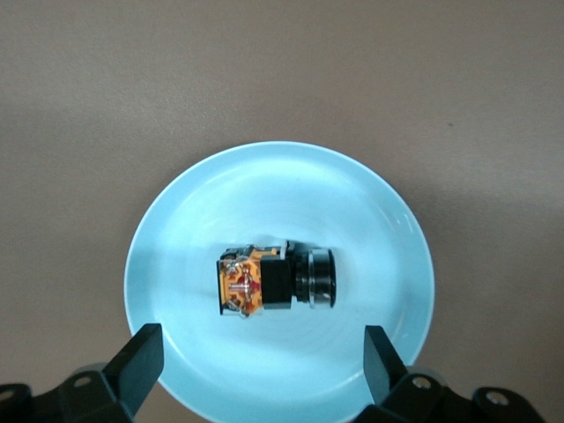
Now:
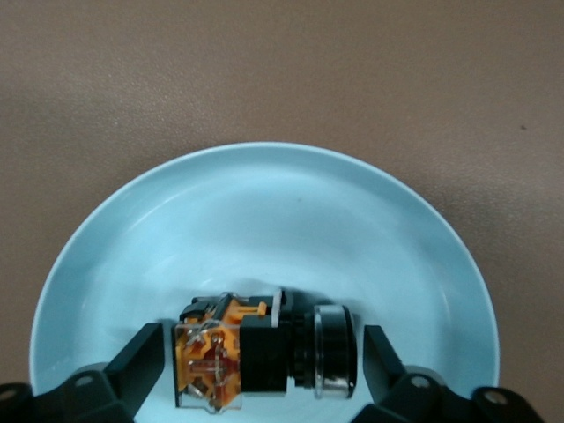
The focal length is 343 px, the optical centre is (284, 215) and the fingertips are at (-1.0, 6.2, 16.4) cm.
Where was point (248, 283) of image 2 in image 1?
[264, 238]
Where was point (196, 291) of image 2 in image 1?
[228, 244]
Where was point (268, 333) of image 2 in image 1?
[279, 264]
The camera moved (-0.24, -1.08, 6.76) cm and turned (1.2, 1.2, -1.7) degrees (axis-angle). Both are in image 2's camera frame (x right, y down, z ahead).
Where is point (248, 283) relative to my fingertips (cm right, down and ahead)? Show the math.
Match in image 1: (264, 238)
Lens distortion: small
With the camera's turn undone = (264, 238) rotated by (-1.2, -1.2, 1.7) degrees = (256, 245)
Shift in y = 245 − 283 = -38 px
Pixels from centre = 245 − 215 = 30 px
Depth = (focal length × move down − pixels from centre × move ahead) ÷ shift = (343 × (-1.08) − 30 × 6.76) ÷ (-38) = (-370.44 − 202.8) ÷ (-38) = -573.24 ÷ (-38) = 15.1 cm
Right of the camera = (x − centre x) × depth ÷ focal length = (248 − 284) × 15.1 ÷ 343 = -1.6 cm
Down from the camera = (y − centre y) × depth ÷ focal length = (283 − 215) × 15.1 ÷ 343 = 3.0 cm
From the fingertips = (right, down, depth) − fingertips = (-1.6, 3.0, 15.1) − (-1.0, 6.2, 16.4) = (-0.6, -3.2, -1.3) cm
If I closed now, would that point be between the fingertips? no
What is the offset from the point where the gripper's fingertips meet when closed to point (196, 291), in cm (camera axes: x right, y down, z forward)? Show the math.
Match in image 1: (228, 244)
Lens distortion: small
With the camera's turn undone = (228, 244) rotated by (-1.2, -1.2, 1.7) degrees = (220, 250)
Shift in y = 250 − 291 = -41 px
Pixels from centre = 250 − 215 = 35 px
Depth = (focal length × move down − pixels from centre × move ahead) ÷ shift = (343 × (-1.08) − 35 × 6.76) ÷ (-41) = (-370.44 − 236.6) ÷ (-41) = -607.04 ÷ (-41) = 14.8 cm
Right of the camera = (x − centre x) × depth ÷ focal length = (196 − 284) × 14.8 ÷ 343 = -3.8 cm
Down from the camera = (y − centre y) × depth ÷ focal length = (291 − 215) × 14.8 ÷ 343 = 3.3 cm
From the fingertips = (right, down, depth) − fingertips = (-3.8, 3.3, 14.8) − (-1.0, 6.2, 16.4) = (-2.8, -2.9, -1.6) cm
If I closed now, would that point be between the fingertips? no
